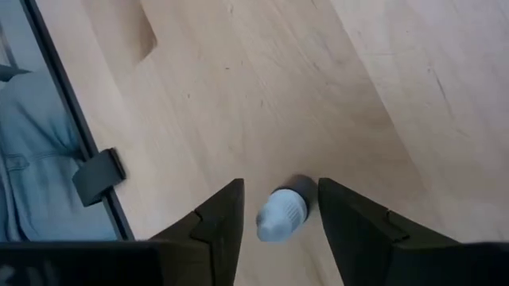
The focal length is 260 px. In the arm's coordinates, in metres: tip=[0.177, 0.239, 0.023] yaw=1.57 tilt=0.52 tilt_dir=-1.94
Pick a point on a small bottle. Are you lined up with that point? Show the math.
Small bottle: pixel (281, 214)
Spot straight below the gripper: (280, 188)
Error right in the picture ≈ 0.007 m
Error up in the picture ≈ -0.003 m
Picture right, in the arm's axes = (cos(yaw), sin(yaw)) = (cos(1.57), sin(1.57)) = (0.001, 1.000)
Picture up, in the arm's axes = (-sin(yaw), cos(yaw)) = (-1.000, 0.001)
Move = error right × picture right + error up × picture up = 0.007 × (0.001, 1.000) + (-0.003) × (-1.000, 0.001) = (0.003, 0.007) m
New position = tip + move = (0.177, 0.239) + (0.003, 0.007) = (0.180, 0.246) m
Length of the move = √(0.003² + 0.007²) = 0.008 m
Lined up (within 0.02 m)? 0.008 < 0.02, so yes
